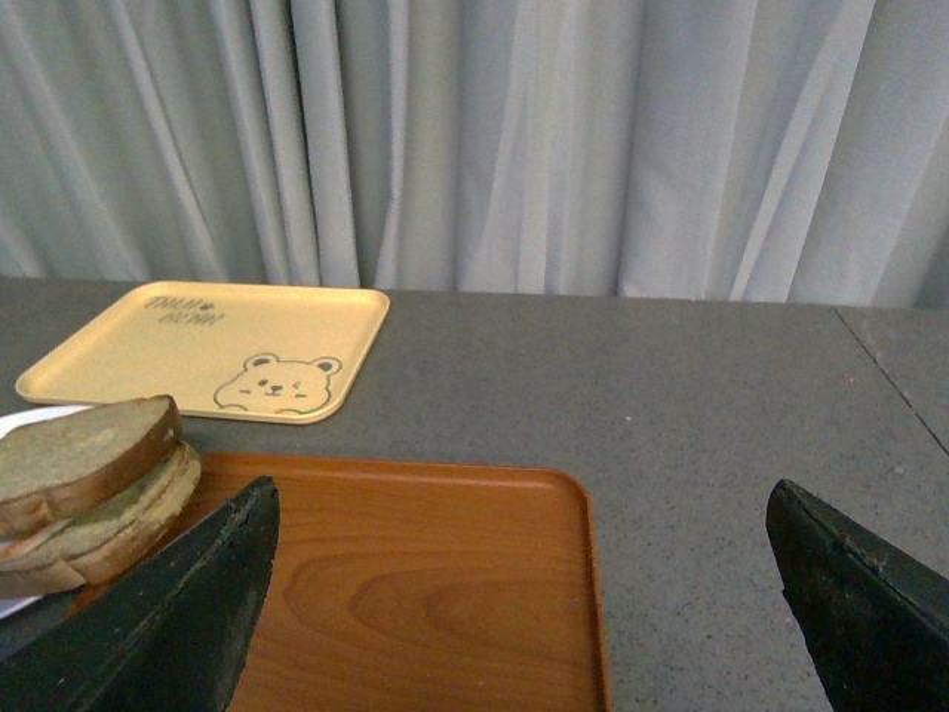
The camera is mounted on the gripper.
(1) What translation, sideways and vertical only, points the jaws at the wooden tray located at (x=436, y=586)?
Solution: Left: 0.032 meters; down: 0.228 meters.
(2) Along the approach axis only, how far from the fingertips to the slice located at (x=64, y=466)?
Solution: ~0.174 meters.
(3) Project the fingertip-to-wooden tray located at (x=436, y=586) vector onto the approach axis: how long is it?
Solution: ~0.167 meters.
(4) Is the slice located at (x=64, y=466) leftward or rightward of the gripper?
Solution: Left.
